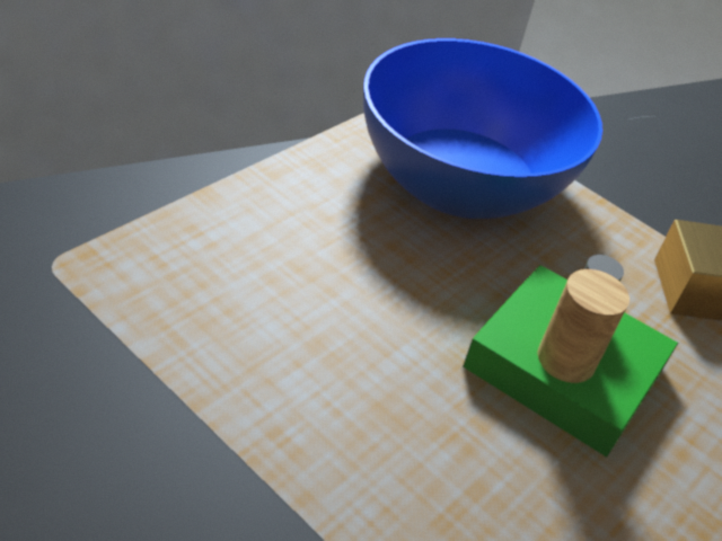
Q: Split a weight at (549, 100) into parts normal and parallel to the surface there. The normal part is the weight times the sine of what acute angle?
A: Approximately 17 deg.
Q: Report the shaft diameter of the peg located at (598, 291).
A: Approximately 28 millimeters.
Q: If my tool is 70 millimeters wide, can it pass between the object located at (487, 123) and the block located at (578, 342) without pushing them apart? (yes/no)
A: No.
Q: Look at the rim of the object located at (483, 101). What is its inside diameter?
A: Approximately 135 millimeters.
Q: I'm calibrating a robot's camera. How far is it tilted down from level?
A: Approximately 43 deg.
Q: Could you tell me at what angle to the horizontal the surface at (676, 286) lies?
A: Approximately 90 deg.
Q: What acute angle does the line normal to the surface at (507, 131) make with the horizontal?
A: Approximately 42 deg.
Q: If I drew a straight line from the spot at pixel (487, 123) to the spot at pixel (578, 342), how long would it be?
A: Approximately 224 millimeters.
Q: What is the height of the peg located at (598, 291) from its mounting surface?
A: Approximately 46 millimeters.
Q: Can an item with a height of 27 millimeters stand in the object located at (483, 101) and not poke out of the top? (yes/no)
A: Yes.
